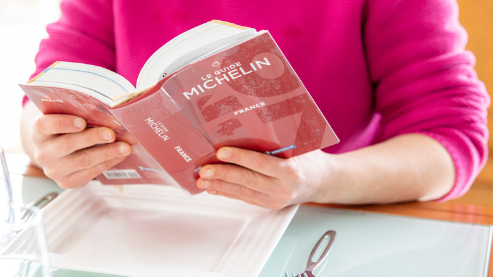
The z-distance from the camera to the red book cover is 68.1cm.
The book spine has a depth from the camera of 70.4cm.
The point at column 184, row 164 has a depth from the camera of 73.4cm.
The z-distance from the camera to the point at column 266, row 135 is 69.9cm.
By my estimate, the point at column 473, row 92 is 85.0cm from the camera.
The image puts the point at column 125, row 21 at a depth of 93.2cm.
